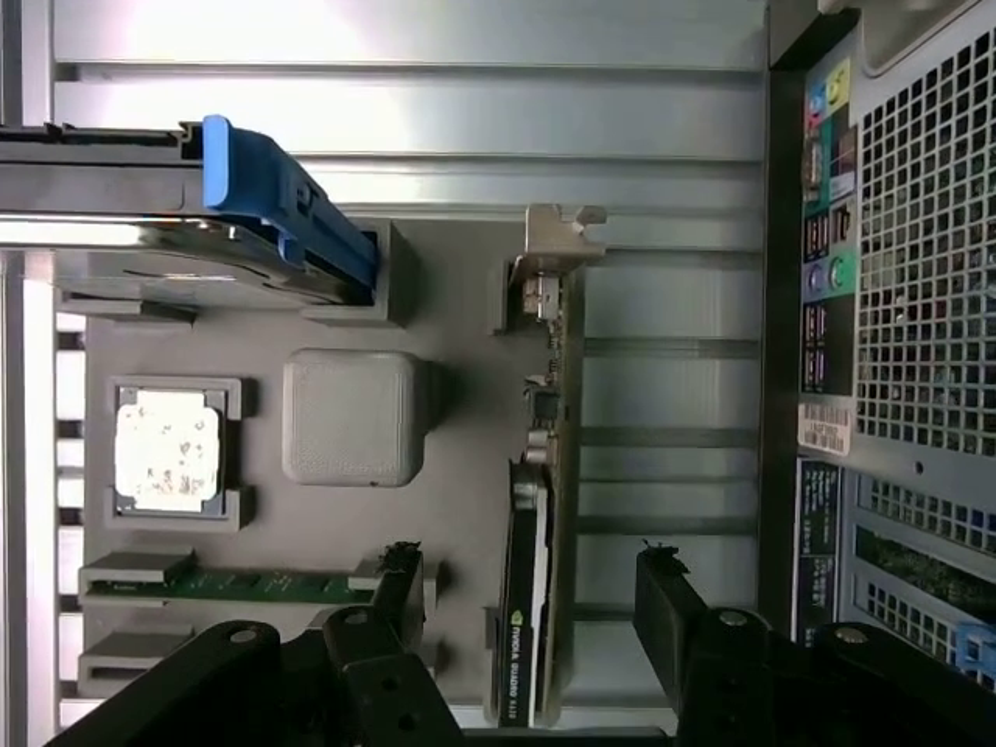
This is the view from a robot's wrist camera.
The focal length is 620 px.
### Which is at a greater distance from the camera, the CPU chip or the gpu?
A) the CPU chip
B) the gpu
A)

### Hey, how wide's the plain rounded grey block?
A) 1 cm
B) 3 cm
B)

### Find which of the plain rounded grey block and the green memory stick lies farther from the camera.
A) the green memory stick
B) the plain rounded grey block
A)

